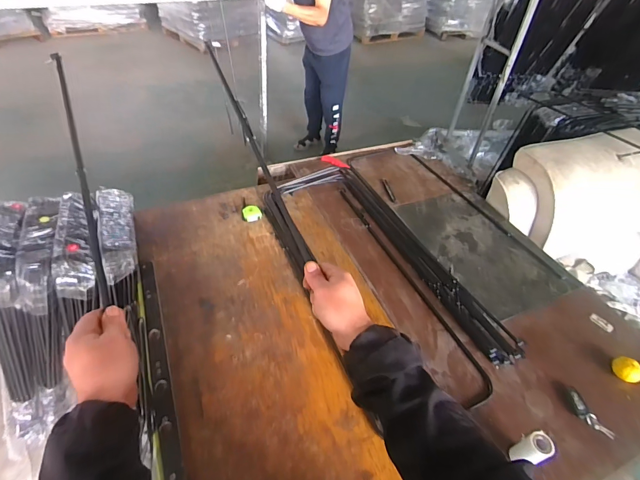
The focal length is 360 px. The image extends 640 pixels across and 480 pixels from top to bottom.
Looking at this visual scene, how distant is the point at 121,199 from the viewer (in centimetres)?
114.0

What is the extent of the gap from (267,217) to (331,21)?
5.807ft

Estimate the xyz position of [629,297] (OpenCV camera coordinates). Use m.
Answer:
(1.349, 0.250, 1.565)

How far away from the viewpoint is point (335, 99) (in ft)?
8.698

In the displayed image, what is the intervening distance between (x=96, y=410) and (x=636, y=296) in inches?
79.32

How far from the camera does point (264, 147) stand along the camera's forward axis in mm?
2796

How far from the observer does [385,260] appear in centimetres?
119.1

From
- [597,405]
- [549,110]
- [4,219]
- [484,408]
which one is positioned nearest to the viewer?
[484,408]

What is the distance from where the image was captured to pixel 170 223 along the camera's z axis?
124.0 cm

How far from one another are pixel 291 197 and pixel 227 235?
30.3 centimetres

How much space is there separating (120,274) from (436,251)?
0.981 metres

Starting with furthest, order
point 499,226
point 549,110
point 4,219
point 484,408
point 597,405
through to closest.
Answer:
point 549,110 > point 499,226 > point 4,219 > point 597,405 > point 484,408

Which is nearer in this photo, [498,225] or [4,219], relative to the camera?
[4,219]

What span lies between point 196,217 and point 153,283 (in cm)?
29.7

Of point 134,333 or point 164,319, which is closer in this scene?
point 134,333

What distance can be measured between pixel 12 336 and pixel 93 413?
98.9cm

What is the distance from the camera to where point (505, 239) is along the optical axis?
129.7 centimetres

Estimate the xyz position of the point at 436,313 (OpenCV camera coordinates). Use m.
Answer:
(0.345, 0.218, 1.060)

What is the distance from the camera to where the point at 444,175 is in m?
1.590

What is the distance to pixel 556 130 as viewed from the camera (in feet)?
5.965

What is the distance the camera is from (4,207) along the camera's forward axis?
1.097 metres

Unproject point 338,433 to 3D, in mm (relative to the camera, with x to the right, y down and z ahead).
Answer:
(43, 445, 824)
